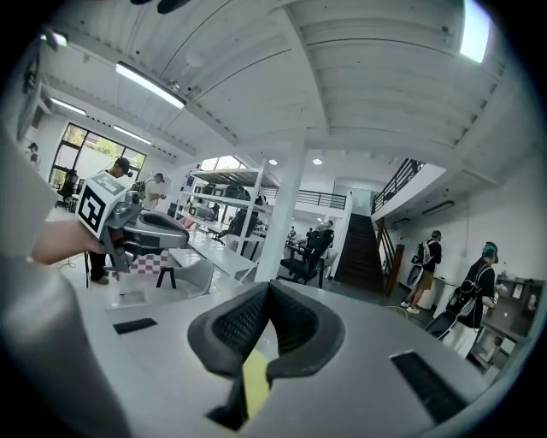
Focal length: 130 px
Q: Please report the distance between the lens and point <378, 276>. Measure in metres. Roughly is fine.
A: That's 2.74 m.
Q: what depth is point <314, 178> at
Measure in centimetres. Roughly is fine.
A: Roughly 709 cm from the viewpoint.
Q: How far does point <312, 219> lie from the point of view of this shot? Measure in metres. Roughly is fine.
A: 7.07 m.
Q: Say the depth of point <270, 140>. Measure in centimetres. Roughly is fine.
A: 212 cm, roughly.
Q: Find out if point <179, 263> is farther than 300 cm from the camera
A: No
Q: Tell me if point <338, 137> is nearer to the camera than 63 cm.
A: No
